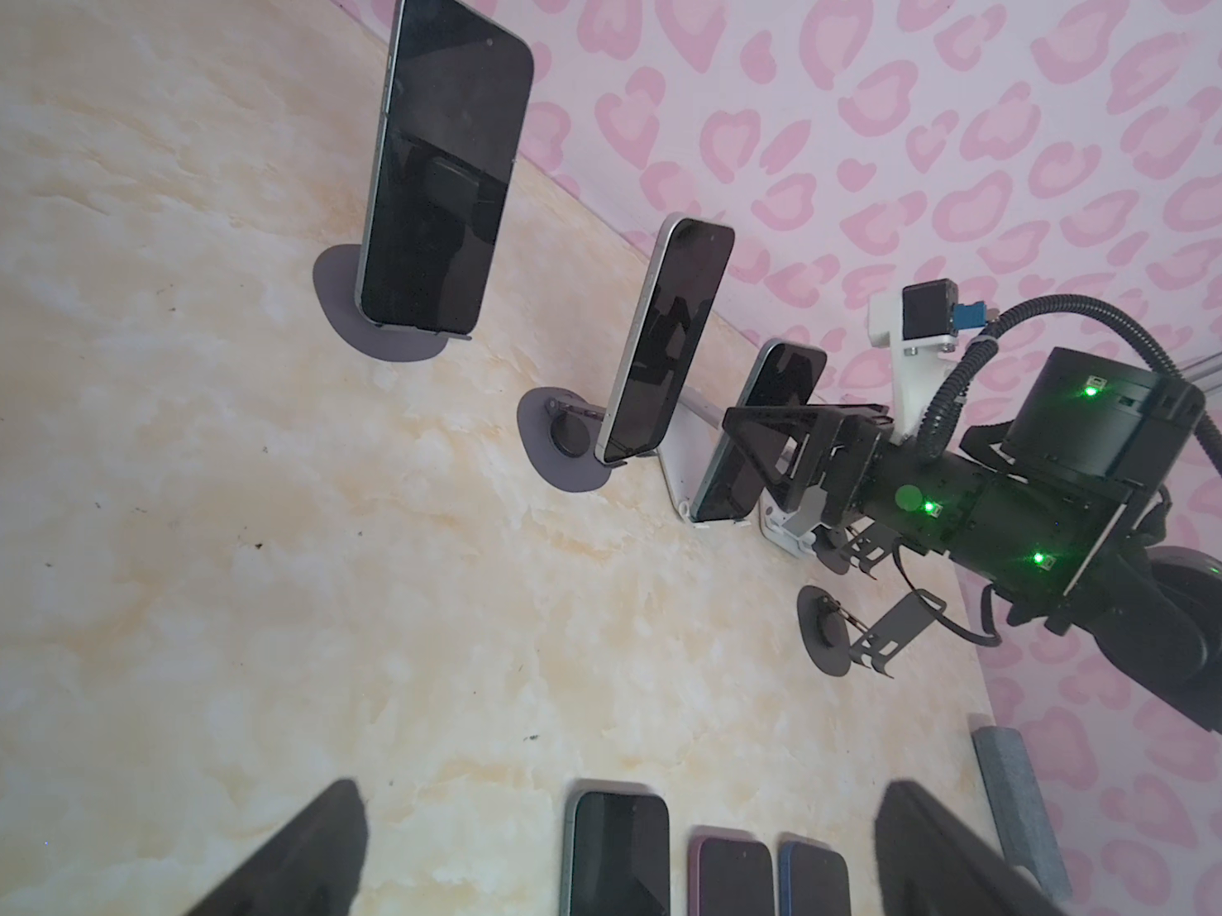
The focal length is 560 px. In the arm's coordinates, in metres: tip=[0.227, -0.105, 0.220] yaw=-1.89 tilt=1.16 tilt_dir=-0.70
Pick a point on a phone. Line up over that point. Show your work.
Phone: pixel (460, 70)
Where the gripper would land: (301, 840)
Error right in the image ~ -0.046 m (as if seen from straight overhead; perspective puts the point's pixel right of the landing spot)
Error up in the image ~ 0.296 m
Image right, in the arm's axes = (cos(yaw), sin(yaw)) = (cos(-1.89), sin(-1.89)) = (-0.314, -0.949)
Image up, in the arm's axes = (-sin(yaw), cos(yaw)) = (0.949, -0.314)
Move = error right * image right + error up * image up = -0.046 * (-0.314, -0.949) + 0.296 * (0.949, -0.314) = (0.295, -0.049) m
Goal = tip + move = (0.227, -0.105) + (0.295, -0.049) = (0.522, -0.154) m
Length of the move = sqrt(0.295**2 + (-0.049)**2) = 0.299 m
Lined up before moving (within 0.02 m)? 0.299 >= 0.02, so no
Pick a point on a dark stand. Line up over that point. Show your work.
Dark stand: pixel (560, 422)
Where the gripper would land: (301, 840)
Error right in the image ~ 0.106 m
Error up in the image ~ 0.255 m
Image right, in the arm's axes = (cos(yaw), sin(yaw)) = (cos(-1.89), sin(-1.89)) = (-0.314, -0.949)
Image up, in the arm's axes = (-sin(yaw), cos(yaw)) = (0.949, -0.314)
Move = error right * image right + error up * image up = 0.106 * (-0.314, -0.949) + 0.255 * (0.949, -0.314) = (0.209, -0.181) m
Goal = tip + move = (0.227, -0.105) + (0.209, -0.181) = (0.436, -0.286) m
Length of the move = sqrt(0.209**2 + (-0.181)**2) = 0.276 m
Lined up before moving (within 0.02 m)? 0.276 >= 0.02, so no
